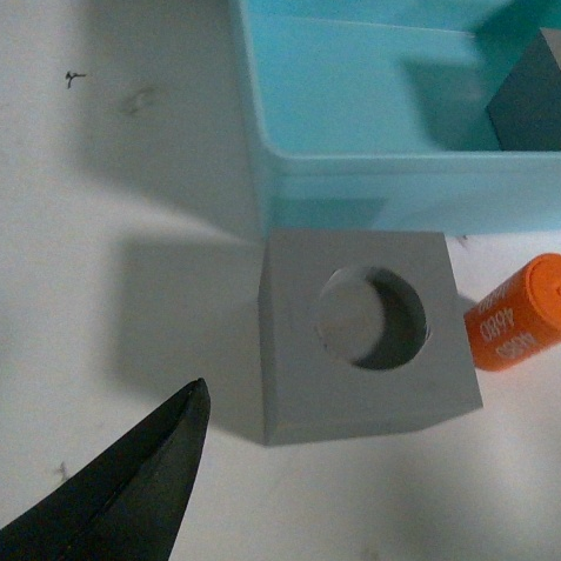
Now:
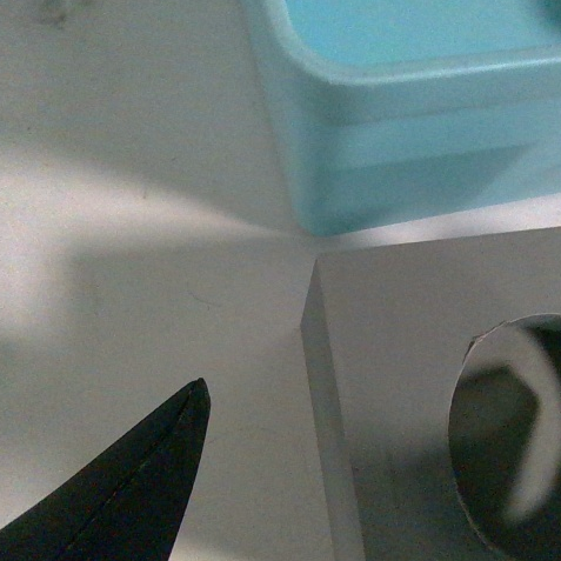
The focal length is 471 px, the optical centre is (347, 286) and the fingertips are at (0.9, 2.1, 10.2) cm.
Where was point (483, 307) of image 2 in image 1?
[342, 257]
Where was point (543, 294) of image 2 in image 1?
[371, 256]
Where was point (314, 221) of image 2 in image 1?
[272, 233]
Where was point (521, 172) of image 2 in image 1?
[394, 214]
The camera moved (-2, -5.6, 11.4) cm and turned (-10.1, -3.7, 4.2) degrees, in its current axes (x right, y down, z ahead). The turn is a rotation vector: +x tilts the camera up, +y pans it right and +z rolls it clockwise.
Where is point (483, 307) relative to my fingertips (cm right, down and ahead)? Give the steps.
Same point in image 1: (342, 257)
Lens distortion: small
With the camera's turn undone = (342, 257) rotated by (10.1, 3.7, -4.2) degrees = (367, 171)
Disparity in y = 171 - 307 = -136 px
Pixels from centre = 171 - 286 = -115 px
Depth = (focal length * move down - pixels from centre * move ahead) / disparity = (471 * (-5.6) - (-115) * 11.4) / (-136) = (-2637.6 - (-1311)) / (-136) = -1326.6 / (-136) = 9.8 cm
Right of the camera = (x - centre x) * depth / focal length = (483 - 347) * 9.8 / 471 = 2.8 cm
Down from the camera = (y - centre y) * depth / focal length = (307 - 286) * 9.8 / 471 = 0.4 cm
Offset = (right, down, depth) - fingertips = (2.8, 0.4, 9.8) - (0.9, 2.1, 10.2) = (1.9, -1.7, -0.4) cm
Between the fingers? maybe
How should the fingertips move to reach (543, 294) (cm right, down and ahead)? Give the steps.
Same point in image 1: (371, 256)
Lens distortion: small
With the camera's turn undone = (371, 256) rotated by (10.1, 3.7, -4.2) degrees = (397, 168)
Disparity in x = 397 - 543 = -146 px
Pixels from centre = 397 - 347 = 50 px
Depth = (focal length * move right - pixels from centre * move ahead) / disparity = (471 * (-2) - 50 * 11.4) / (-146) = (-942 - 570) / (-146) = -1512 / (-146) = 10.4 cm
Right of the camera = (x - centre x) * depth / focal length = (543 - 347) * 10.4 / 471 = 4.3 cm
Down from the camera = (y - centre y) * depth / focal length = (294 - 286) * 10.4 / 471 = 0.2 cm
Offset = (right, down, depth) - fingertips = (4.3, 0.2, 10.4) - (0.9, 2.1, 10.2) = (3.4, -1.9, 0.2) cm
Between the fingers? maybe
